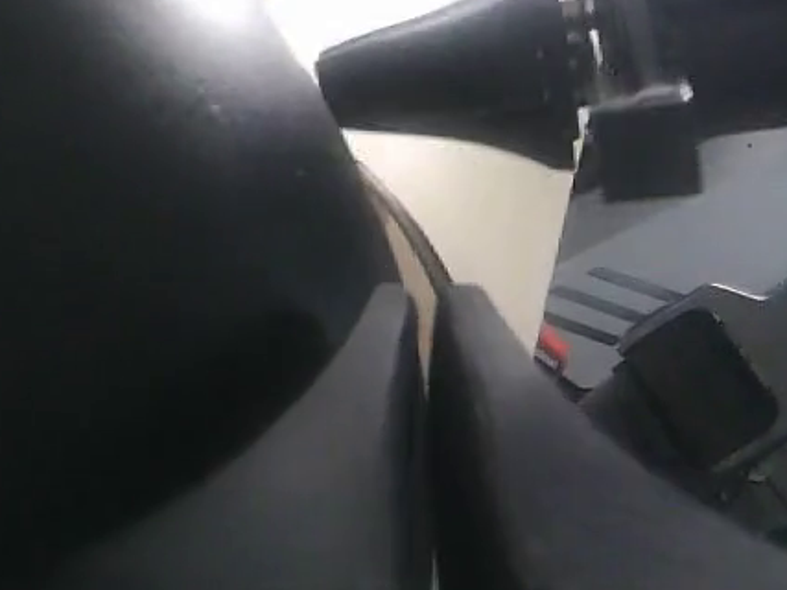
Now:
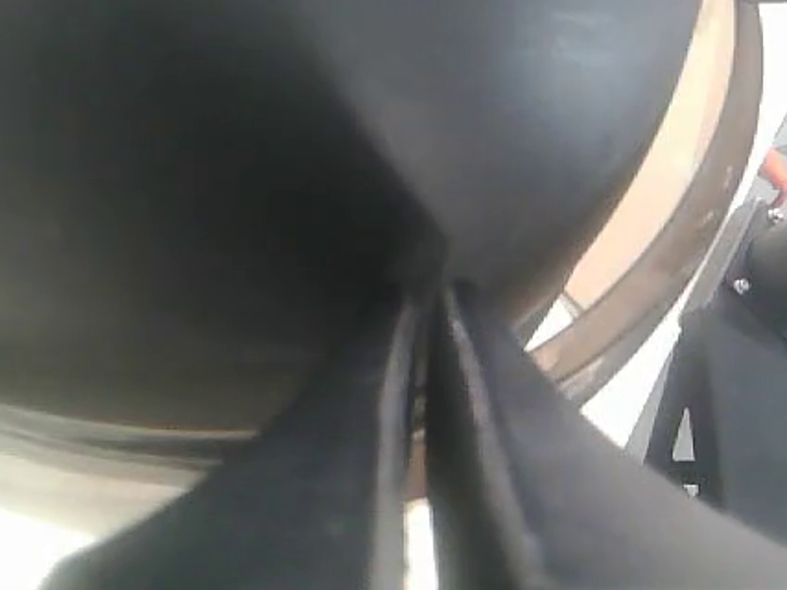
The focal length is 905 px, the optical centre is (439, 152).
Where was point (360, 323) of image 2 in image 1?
on the gripper
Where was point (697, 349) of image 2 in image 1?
hidden
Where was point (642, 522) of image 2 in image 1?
on the gripper
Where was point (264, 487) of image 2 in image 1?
on the gripper
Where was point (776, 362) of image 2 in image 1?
hidden
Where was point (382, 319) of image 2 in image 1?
on the gripper
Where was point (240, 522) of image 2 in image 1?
on the gripper
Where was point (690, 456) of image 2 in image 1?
out of view
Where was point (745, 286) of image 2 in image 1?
hidden
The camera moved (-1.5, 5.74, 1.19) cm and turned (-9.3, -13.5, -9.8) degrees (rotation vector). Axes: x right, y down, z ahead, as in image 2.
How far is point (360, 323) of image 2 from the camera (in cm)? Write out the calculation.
Same point in image 1: it moves with the camera, so can't triangulate
Depth ≈ 10.5 cm
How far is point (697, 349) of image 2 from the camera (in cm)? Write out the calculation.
Same point in image 1: hidden, so can't triangulate
Depth ≈ 56.2 cm
